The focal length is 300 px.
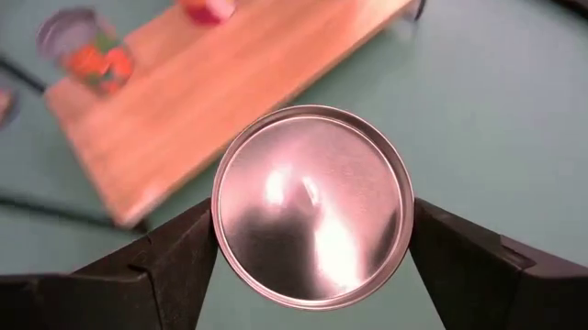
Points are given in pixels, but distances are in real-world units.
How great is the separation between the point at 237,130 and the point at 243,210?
20.1cm

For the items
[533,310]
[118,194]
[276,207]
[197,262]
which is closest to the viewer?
[533,310]

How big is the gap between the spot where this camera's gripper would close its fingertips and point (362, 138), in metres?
0.03

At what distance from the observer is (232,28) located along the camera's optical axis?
0.34m

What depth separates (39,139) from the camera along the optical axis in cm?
37.1

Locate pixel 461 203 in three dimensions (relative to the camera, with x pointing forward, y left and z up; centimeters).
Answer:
(28.4, -16.0, -3.6)

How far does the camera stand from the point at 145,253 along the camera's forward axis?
6.6 cm

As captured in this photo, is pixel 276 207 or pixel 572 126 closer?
pixel 276 207

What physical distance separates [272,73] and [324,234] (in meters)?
0.24

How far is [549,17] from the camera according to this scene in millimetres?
342

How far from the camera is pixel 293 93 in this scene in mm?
301

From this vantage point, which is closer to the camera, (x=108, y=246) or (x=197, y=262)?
(x=197, y=262)

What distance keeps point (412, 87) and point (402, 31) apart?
0.259ft

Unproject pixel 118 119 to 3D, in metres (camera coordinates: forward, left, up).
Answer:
(0.314, 0.183, 0.048)

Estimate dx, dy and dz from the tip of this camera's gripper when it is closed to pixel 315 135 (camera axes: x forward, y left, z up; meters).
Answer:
(0.000, 0.002, 0.029)

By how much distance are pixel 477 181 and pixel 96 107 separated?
1.308ft

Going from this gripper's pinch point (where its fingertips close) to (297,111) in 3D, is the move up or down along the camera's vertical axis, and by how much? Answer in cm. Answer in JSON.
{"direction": "up", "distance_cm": 3.8}

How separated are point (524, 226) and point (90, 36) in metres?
0.45

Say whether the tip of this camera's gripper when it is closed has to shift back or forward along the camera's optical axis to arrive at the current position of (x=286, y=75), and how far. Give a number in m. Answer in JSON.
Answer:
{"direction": "forward", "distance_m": 0.198}

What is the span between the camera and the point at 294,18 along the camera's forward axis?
332mm

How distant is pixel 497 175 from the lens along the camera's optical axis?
0.29m

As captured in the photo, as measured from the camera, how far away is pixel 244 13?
34.2cm

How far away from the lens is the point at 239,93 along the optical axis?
30.7cm

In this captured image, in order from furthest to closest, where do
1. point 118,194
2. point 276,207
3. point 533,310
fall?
point 118,194, point 276,207, point 533,310

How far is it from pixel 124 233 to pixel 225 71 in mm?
202

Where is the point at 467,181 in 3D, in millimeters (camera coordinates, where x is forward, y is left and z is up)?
(290, -169, -16)
